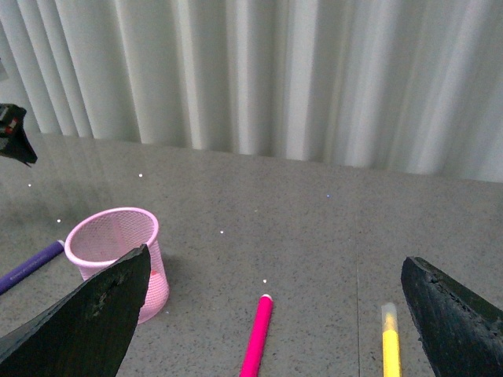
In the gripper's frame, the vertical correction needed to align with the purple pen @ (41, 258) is 21.1 cm down.
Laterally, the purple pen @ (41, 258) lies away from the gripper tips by 28.6 cm to the left.
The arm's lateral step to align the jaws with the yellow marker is 12.0 cm to the right.
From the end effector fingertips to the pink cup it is 30.0 cm.
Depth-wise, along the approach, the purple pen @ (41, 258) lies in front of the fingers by 23.3 cm.
